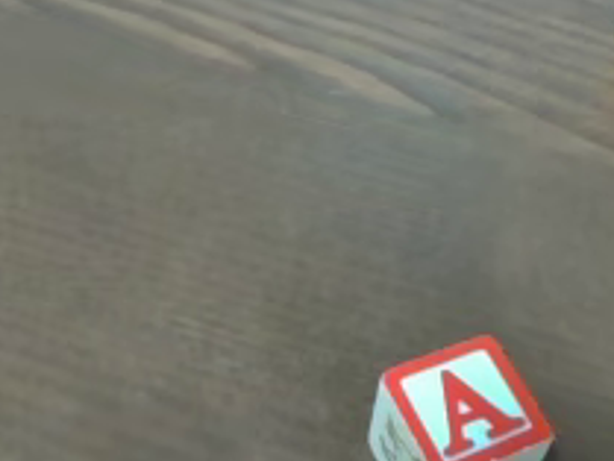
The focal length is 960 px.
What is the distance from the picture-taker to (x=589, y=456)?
0.761 ft

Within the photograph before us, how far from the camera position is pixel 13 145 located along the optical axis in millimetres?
290

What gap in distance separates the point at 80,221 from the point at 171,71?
0.067 meters

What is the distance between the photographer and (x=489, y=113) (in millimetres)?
312

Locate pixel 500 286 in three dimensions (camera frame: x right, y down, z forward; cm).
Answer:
(5.5, 1.6, 26.6)

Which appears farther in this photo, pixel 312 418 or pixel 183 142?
pixel 183 142

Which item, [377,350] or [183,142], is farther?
[183,142]

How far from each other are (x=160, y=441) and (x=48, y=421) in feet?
0.086

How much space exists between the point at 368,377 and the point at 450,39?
0.143 metres

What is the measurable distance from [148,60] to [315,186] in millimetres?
74

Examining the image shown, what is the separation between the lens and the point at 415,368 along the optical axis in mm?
212

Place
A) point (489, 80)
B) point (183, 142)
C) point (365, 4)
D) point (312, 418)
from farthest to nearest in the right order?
1. point (365, 4)
2. point (489, 80)
3. point (183, 142)
4. point (312, 418)

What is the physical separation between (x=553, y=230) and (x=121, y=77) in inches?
5.60

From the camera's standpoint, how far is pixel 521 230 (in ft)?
0.917

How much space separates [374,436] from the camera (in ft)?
0.740

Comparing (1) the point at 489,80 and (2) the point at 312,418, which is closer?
(2) the point at 312,418

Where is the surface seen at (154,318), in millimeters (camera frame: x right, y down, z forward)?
(-38, 23, 253)

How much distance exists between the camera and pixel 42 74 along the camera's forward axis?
0.310 m

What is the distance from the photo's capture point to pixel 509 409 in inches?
8.09

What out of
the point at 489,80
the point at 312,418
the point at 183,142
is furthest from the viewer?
the point at 489,80

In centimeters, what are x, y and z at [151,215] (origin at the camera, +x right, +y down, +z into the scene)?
(-4.2, -0.4, 27.5)

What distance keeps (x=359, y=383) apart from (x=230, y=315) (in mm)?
39

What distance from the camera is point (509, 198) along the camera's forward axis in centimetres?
28.7
